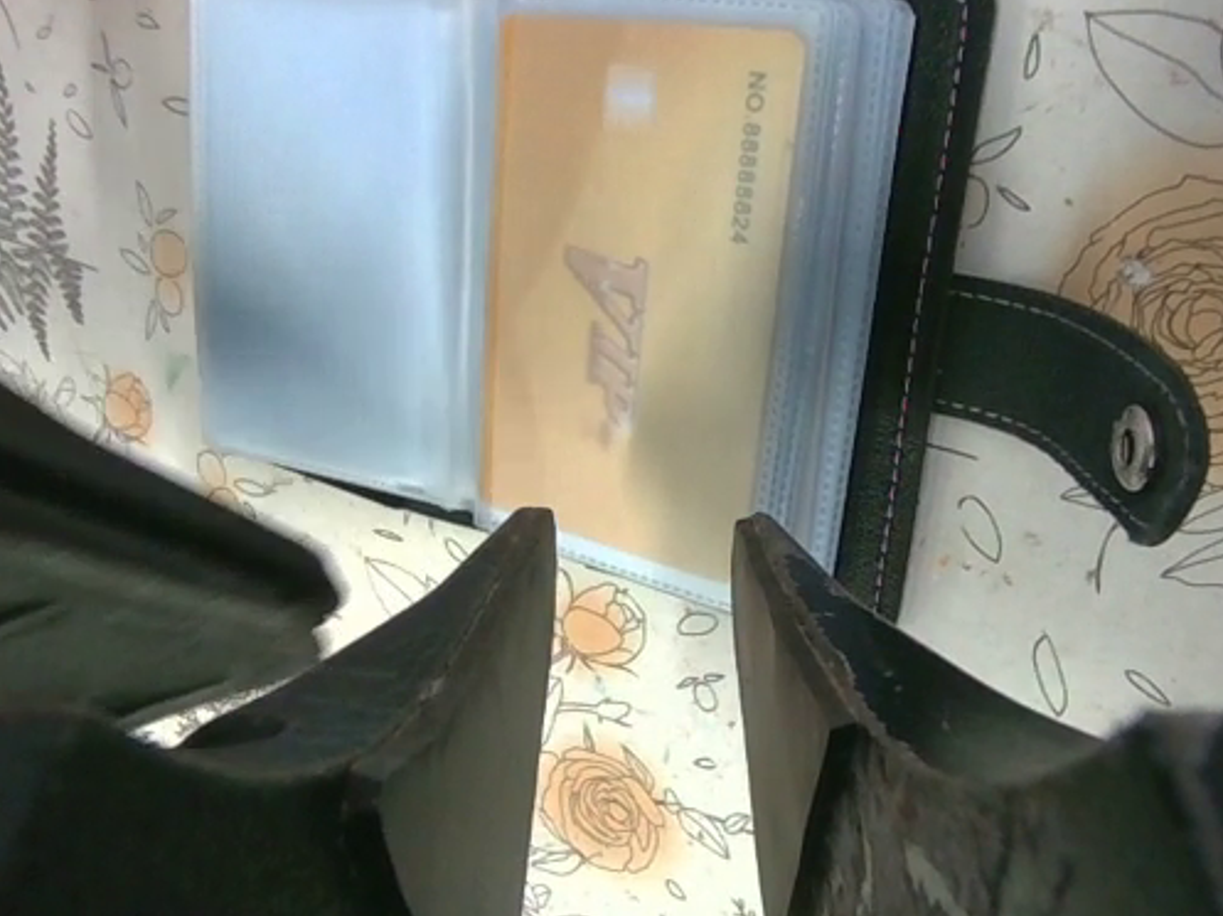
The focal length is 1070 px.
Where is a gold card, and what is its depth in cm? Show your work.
Location: (648, 104)
Edges: (615, 547), (655, 21)
Apparent span = √((655 - 615)² + (547 - 21)²) = 528 px
True span ≈ 8.5 cm
Depth = focal length × true span / apparent span = 1070 × 8.5 / 528 = 17.2 cm
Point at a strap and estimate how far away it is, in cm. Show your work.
Location: (1054, 375)
Edges: (949, 313), (1203, 483)
Apparent span = √((1203 - 949)² + (483 - 313)²) = 306 px
True span ≈ 4.2 cm
Depth = focal length × true span / apparent span = 1070 × 4.2 / 306 = 14.7 cm
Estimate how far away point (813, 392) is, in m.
0.16
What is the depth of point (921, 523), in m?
0.17
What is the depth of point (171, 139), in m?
0.24
